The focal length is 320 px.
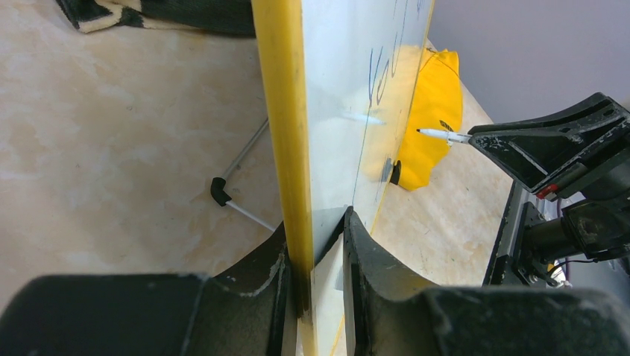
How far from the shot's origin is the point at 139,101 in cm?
27.1

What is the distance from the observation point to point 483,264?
1.480 ft

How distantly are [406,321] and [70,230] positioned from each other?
23.6 centimetres

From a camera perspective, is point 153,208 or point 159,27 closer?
point 153,208

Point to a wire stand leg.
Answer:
(222,194)

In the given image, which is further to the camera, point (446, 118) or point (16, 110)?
point (446, 118)

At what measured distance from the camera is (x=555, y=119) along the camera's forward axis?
1.007ft

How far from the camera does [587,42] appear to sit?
0.609 m

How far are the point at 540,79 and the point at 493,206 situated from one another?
350 mm

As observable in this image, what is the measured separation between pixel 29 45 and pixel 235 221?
203 mm

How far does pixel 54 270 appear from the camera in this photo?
0.196m

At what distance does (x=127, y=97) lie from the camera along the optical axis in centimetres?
26.6

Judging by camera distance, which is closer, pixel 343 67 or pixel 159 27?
pixel 343 67

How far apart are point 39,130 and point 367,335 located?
0.852 ft

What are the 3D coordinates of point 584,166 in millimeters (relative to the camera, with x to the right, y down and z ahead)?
(246, -11, 286)

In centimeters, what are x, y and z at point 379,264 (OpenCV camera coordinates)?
(1.8, 2.3, 8.6)

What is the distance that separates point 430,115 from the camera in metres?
0.467

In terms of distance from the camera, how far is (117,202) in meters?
0.230
